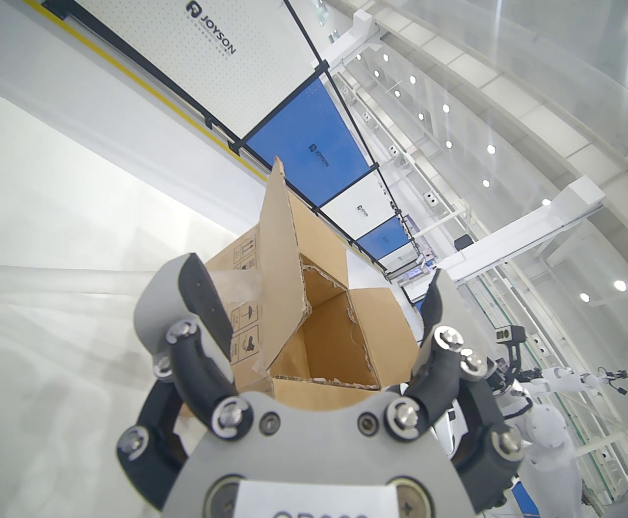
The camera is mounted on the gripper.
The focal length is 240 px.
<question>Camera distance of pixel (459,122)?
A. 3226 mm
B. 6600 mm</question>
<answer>B.</answer>
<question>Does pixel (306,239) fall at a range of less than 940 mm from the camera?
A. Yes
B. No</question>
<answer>A.</answer>
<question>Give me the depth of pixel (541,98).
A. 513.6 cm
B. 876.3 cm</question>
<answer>A.</answer>
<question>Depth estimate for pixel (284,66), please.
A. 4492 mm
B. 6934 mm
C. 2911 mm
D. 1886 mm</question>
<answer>D.</answer>
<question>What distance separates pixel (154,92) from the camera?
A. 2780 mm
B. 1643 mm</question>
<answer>B.</answer>
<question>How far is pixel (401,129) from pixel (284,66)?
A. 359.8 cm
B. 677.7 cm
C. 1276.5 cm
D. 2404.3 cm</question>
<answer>B.</answer>
